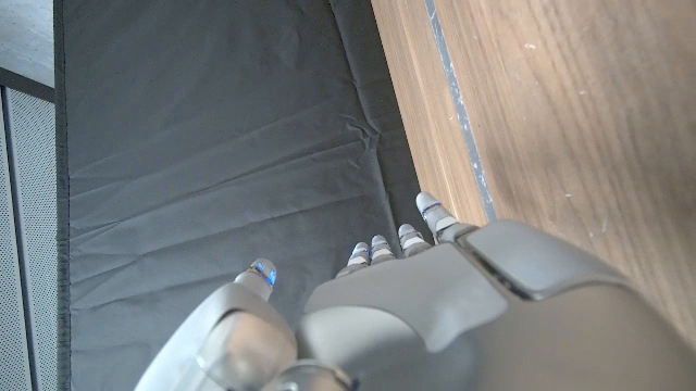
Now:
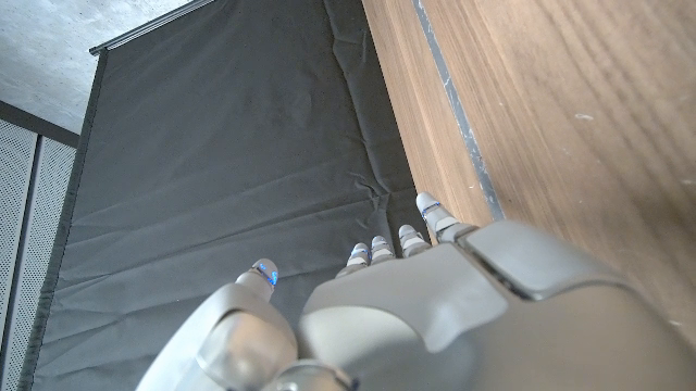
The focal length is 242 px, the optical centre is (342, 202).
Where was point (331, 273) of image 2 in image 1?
[327, 209]
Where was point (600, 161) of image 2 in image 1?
[540, 85]
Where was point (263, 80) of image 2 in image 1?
[245, 16]
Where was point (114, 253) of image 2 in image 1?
[120, 202]
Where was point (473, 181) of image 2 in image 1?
[452, 114]
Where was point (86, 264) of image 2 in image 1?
[94, 213]
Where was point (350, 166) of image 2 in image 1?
[341, 108]
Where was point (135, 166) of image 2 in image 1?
[122, 116]
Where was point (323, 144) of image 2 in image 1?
[313, 86]
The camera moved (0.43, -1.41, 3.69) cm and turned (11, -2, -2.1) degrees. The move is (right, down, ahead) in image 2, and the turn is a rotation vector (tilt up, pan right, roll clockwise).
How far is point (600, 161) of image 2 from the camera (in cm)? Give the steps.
Same point in image 1: (540, 85)
Lens distortion: small, but non-square pixels can throw off triangulation
Depth by eye ≈ 11.4 cm
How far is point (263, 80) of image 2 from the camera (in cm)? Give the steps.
Same point in image 1: (245, 16)
Lens distortion: small, but non-square pixels can throw off triangulation
Depth by eye ≈ 62.7 cm
